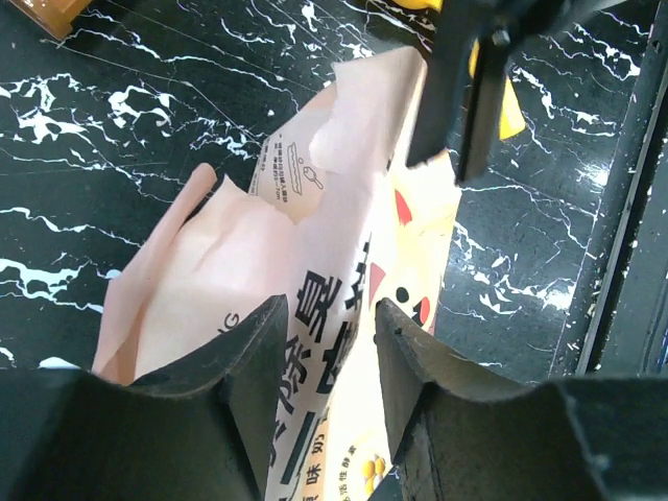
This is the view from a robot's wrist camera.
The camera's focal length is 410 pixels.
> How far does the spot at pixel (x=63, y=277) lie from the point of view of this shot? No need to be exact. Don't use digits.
twenty-seven centimetres
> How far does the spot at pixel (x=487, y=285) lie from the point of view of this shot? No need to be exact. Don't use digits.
thirty-three centimetres
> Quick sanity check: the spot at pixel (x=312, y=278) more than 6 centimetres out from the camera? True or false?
true
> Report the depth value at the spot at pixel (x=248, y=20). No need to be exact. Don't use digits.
thirty centimetres
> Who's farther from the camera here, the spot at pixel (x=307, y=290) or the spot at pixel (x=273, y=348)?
the spot at pixel (x=307, y=290)
